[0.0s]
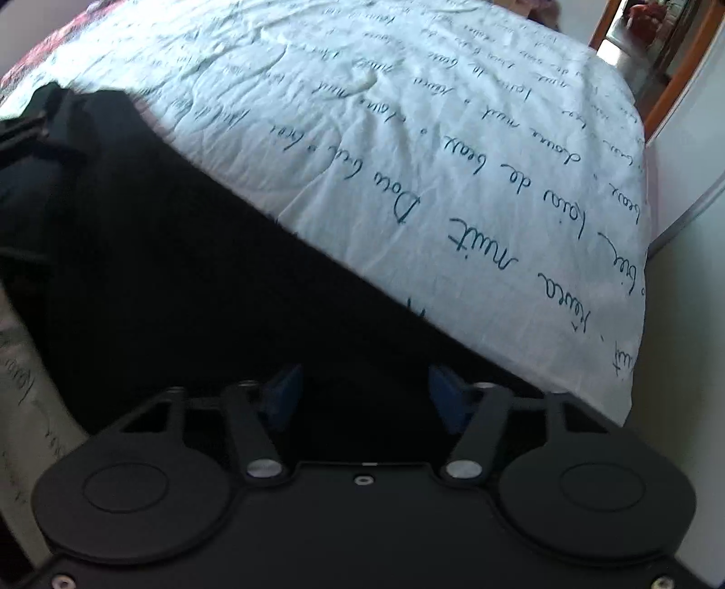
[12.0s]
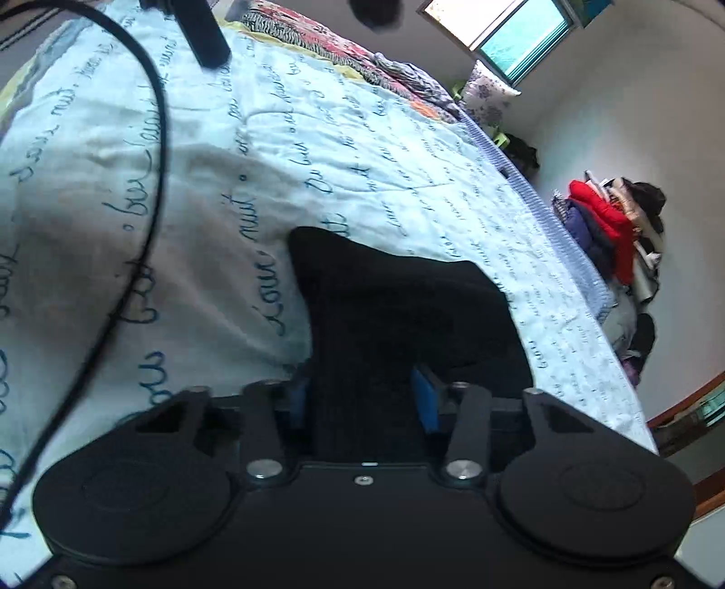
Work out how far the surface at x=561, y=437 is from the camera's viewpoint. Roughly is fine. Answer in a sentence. The surface at x=561, y=437 sits 61 mm from the camera.
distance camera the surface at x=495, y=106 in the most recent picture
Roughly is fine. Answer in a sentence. The camera is separated from the surface at x=495, y=106 in the most recent picture by 2020 mm.
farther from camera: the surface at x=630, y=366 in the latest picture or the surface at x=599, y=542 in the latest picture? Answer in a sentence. Of the surface at x=630, y=366 in the latest picture and the surface at x=599, y=542 in the latest picture, the camera is farther from the surface at x=630, y=366 in the latest picture.
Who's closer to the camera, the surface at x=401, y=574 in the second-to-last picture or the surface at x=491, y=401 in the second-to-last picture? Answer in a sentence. Comparing the surface at x=401, y=574 in the second-to-last picture with the surface at x=491, y=401 in the second-to-last picture, the nearer to the camera is the surface at x=401, y=574 in the second-to-last picture.
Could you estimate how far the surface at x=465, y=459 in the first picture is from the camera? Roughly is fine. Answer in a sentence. Looking through the camera, the surface at x=465, y=459 in the first picture is about 64 mm away.
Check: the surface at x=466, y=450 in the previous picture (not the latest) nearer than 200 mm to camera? Yep.
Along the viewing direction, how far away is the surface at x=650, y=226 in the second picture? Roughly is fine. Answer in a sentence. Relative to the camera, the surface at x=650, y=226 in the second picture sits at a depth of 1661 mm.
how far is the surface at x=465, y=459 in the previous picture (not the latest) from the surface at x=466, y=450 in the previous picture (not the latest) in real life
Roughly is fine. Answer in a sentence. As the crow flies, the surface at x=466, y=450 in the previous picture (not the latest) to the surface at x=465, y=459 in the previous picture (not the latest) is 3 mm.
